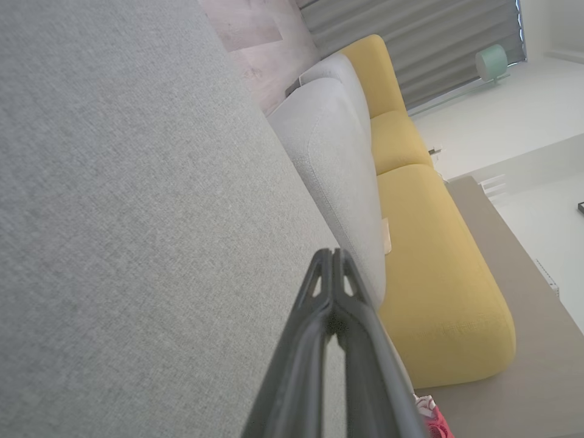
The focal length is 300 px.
### Does point (59,143) fall at a range of less than 20 cm from the camera?
1. Yes
2. No
1

### Which is the more distant of point (216,340) and point (399,328)?
1. point (399,328)
2. point (216,340)
1

### How far into the scene is point (578,211), counting from the camera?
1. 212.4 cm
2. 102.5 cm
3. 305.8 cm
4. 147.5 cm
4

### What's the depth of point (242,336) in this frame?
1. 34.4 cm
2. 21.3 cm
2

### Say the depth of point (572,146).
1. 162.1 cm
2. 275.5 cm
1

